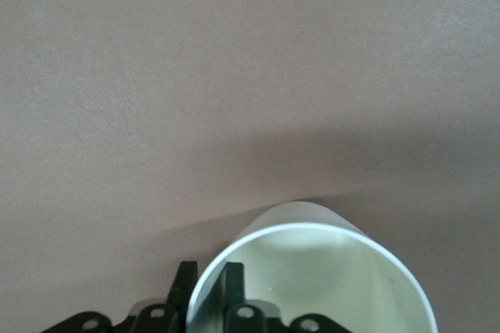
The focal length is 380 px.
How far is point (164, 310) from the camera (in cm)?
12.0
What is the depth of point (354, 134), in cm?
19.4
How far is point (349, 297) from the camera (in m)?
0.174
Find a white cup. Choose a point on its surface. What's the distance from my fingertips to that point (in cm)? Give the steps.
Where the fingertips would meet: pixel (209, 298), depth ≈ 16.4 cm
White cup: pixel (310, 262), depth ≈ 18.8 cm
Forward = object depth - fingertip depth = 18.8 - 16.4 = 2.4 cm
Right of the fingertips ≈ 4.8 cm
Down from the fingertips ≈ -0.9 cm
Total distance = sqrt(forward^2 + right^2 + down^2) = sqrt(2.4^2 + 4.8^2 + (-0.9)^2) = 5.4 cm
